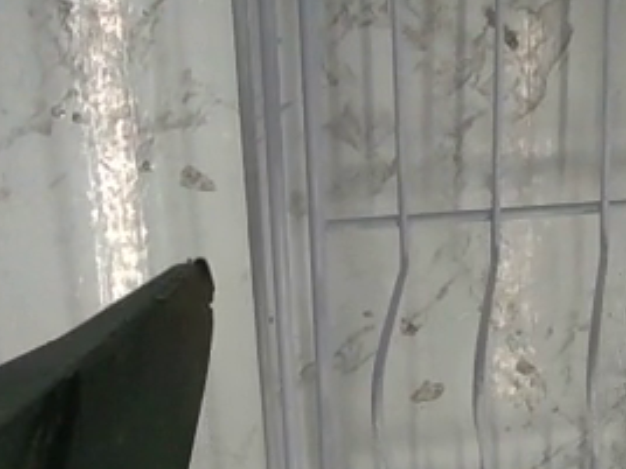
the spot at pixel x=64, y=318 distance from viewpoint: 291 mm
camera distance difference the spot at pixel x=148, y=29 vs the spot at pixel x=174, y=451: 129 mm
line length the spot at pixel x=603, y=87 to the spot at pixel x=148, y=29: 137 mm
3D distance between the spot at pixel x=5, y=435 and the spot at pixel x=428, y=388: 233 mm
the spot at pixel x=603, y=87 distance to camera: 272 mm
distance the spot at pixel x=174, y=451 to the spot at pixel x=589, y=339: 204 mm
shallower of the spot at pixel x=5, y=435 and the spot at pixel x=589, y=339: the spot at pixel x=5, y=435
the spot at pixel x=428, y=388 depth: 306 mm
